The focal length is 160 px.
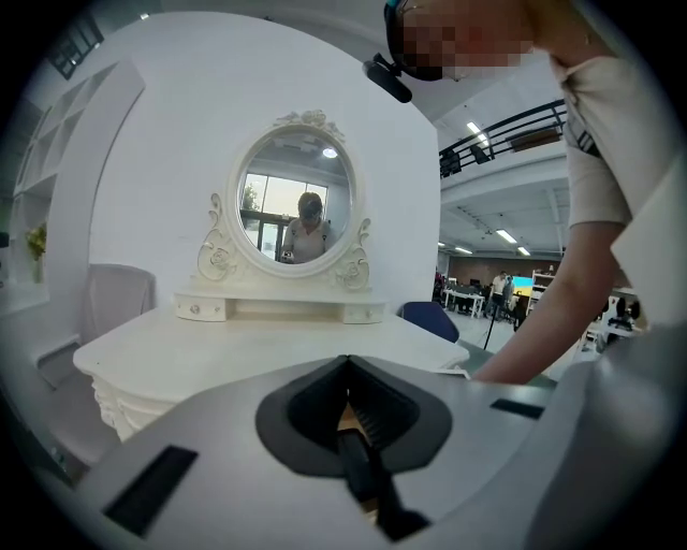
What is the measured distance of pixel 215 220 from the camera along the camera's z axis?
0.454 m

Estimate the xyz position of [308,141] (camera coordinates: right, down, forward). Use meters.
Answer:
(-0.144, -0.542, 0.545)

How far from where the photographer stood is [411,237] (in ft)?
2.588

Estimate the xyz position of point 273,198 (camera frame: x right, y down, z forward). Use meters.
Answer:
(-0.264, -0.284, 0.546)

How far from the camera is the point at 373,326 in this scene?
0.568 meters

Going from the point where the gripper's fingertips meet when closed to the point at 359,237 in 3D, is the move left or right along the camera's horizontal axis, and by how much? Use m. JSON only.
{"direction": "right", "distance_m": 0.053}

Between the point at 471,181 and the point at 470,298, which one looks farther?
the point at 470,298

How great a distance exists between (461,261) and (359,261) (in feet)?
20.423

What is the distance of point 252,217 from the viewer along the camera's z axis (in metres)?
0.521

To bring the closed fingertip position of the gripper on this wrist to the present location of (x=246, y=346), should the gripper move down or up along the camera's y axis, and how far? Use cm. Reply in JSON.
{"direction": "down", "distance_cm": 11.5}

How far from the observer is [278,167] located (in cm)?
53.3

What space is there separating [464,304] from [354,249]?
544.0 cm

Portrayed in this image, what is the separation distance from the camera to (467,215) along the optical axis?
115.88 inches

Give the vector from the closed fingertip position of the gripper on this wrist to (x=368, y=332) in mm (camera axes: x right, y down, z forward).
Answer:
(73, 138, 400)

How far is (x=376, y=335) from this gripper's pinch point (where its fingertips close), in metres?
0.421

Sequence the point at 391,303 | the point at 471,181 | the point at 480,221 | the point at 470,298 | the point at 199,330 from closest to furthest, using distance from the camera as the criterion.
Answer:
1. the point at 199,330
2. the point at 391,303
3. the point at 471,181
4. the point at 480,221
5. the point at 470,298

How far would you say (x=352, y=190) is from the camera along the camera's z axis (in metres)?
0.625

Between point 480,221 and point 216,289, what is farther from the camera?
point 480,221

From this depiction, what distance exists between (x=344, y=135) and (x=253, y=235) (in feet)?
1.811

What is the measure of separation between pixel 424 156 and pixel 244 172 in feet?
3.214

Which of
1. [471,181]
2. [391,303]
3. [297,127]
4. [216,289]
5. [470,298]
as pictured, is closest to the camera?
[216,289]

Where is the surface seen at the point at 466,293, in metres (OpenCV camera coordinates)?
(3.860, 0.622, 4.396)

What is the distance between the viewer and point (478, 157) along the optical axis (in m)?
1.978

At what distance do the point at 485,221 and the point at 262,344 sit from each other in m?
4.656

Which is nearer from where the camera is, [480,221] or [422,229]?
[422,229]

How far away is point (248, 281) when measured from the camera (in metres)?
0.516

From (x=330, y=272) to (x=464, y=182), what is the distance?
291.1 centimetres
